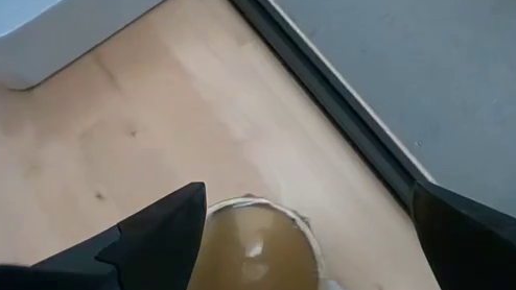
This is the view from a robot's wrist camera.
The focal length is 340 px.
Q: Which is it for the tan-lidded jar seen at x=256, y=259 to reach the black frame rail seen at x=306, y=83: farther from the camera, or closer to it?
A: Farther
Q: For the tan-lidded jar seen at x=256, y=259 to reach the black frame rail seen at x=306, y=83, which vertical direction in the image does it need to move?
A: Up
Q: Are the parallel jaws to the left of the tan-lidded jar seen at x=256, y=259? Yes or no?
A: No
